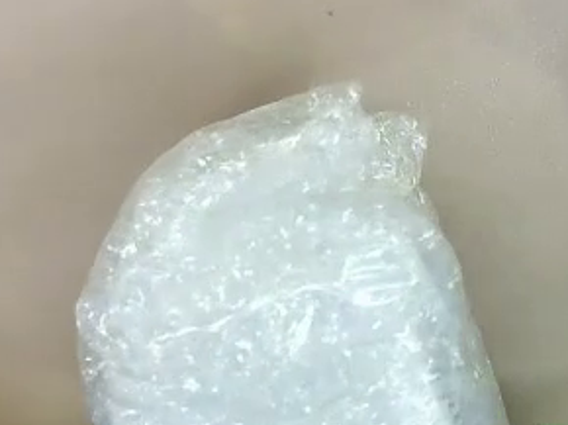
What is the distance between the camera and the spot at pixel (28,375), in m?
0.180 metres from the camera.

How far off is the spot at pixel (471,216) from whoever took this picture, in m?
0.159 metres or so.

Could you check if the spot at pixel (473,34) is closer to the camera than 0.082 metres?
no

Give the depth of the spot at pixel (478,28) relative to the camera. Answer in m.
It's about 0.151 metres away.

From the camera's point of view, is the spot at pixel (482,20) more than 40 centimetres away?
no

